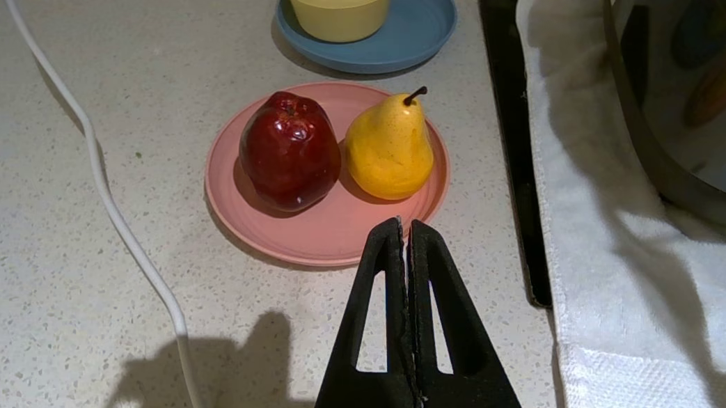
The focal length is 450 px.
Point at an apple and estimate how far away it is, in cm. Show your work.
Location: (290, 157)
Opposite edges: (262, 105), (320, 199)
Size in the image = sqrt((320 - 262)**2 + (199 - 105)**2) = 110 px
Physical size ~ 7.9 cm
Depth = focal length * physical size / size in the image = 450 * 7.9 / 110 = 32.3 cm
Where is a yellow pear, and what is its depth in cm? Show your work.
Location: (386, 138)
Opposite edges: (384, 100), (393, 199)
Size in the image = sqrt((393 - 384)**2 + (199 - 100)**2) = 99 px
Physical size ~ 7.7 cm
Depth = focal length * physical size / size in the image = 450 * 7.7 / 99 = 35.0 cm
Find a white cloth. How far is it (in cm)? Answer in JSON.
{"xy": [677, 300], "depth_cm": 32.9}
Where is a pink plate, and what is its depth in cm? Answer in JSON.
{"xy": [315, 237], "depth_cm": 35.8}
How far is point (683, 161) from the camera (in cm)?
32.6
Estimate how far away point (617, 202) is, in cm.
37.4
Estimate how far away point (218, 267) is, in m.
0.348
